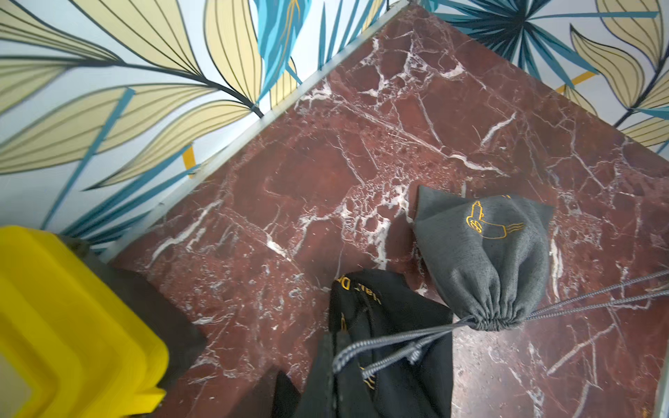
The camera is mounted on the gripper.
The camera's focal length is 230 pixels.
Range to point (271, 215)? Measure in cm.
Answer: 37.3 cm
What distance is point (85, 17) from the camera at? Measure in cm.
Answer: 20.4 cm
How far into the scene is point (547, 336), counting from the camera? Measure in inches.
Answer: 13.6 in
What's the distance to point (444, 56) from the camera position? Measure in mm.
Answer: 533 mm
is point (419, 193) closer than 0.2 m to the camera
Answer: No
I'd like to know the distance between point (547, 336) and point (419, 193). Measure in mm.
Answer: 269 mm
